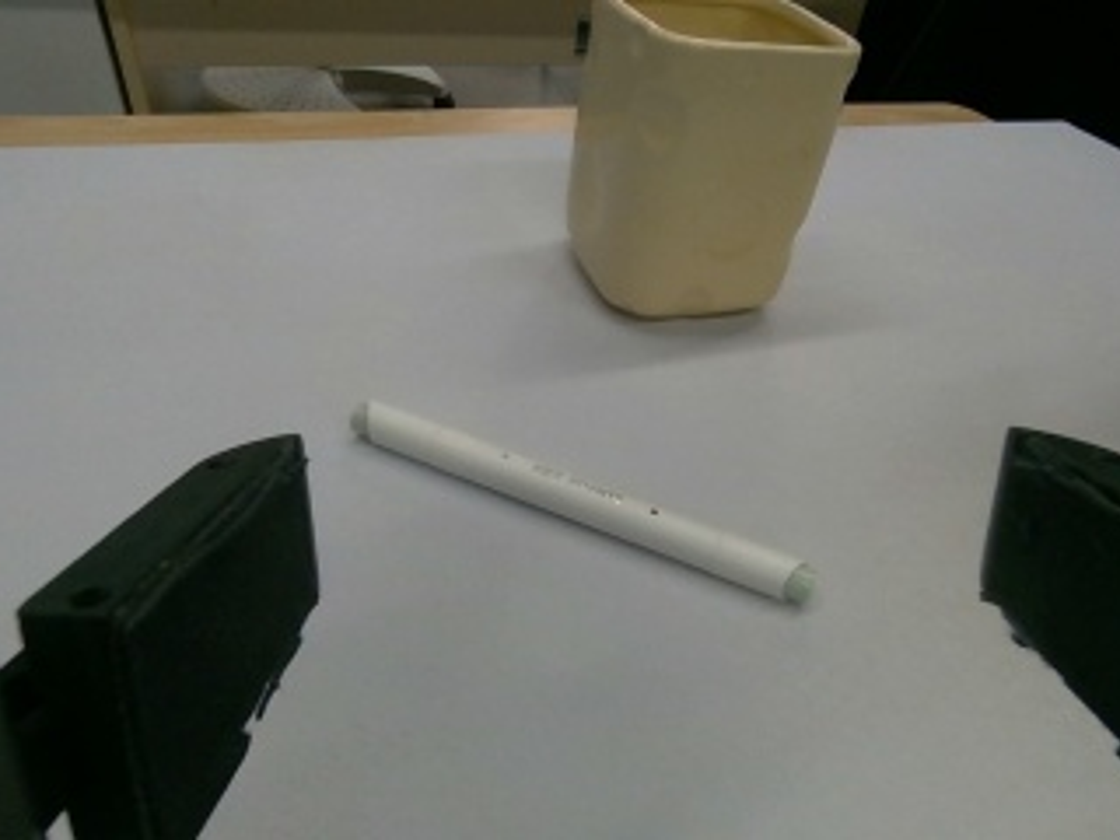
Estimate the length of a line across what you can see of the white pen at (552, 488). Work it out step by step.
Actual size ~ 14.7 cm
Opposite edges: (355, 413), (810, 587)
Size in pixels = sqrt((810 - 355)**2 + (587 - 413)**2) = 487 px
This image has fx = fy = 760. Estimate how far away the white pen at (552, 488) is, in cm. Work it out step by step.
Depth = focal length * actual size / size in pixels = 760 * 14.7 / 487 = 22.9 cm
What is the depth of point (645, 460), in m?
0.253
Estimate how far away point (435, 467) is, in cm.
23.8
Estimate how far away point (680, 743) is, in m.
0.181
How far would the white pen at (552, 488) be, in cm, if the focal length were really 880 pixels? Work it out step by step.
Depth = focal length * actual size / size in pixels = 880 * 14.7 / 487 = 26.6 cm
